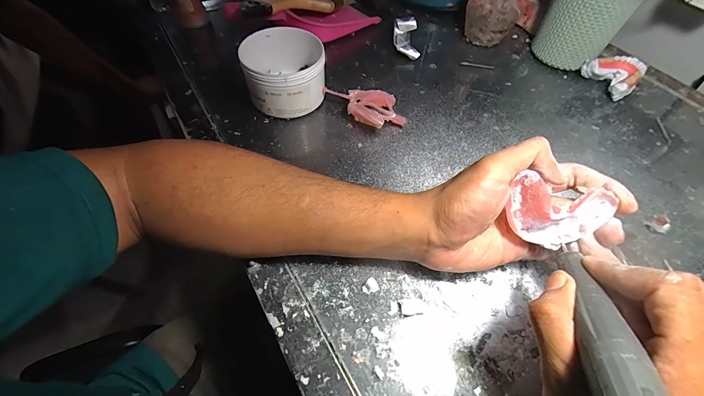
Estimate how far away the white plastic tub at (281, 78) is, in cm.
36.2
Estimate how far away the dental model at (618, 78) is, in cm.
41.5
